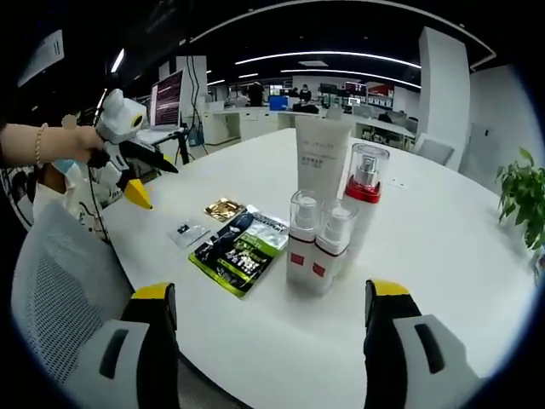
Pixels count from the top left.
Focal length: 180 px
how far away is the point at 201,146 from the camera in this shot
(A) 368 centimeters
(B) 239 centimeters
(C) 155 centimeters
(A)
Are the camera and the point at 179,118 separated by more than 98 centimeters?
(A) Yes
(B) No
(B)
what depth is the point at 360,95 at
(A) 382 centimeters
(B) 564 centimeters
(A)
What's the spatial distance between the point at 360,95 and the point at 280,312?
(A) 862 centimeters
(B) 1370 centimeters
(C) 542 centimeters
(C)
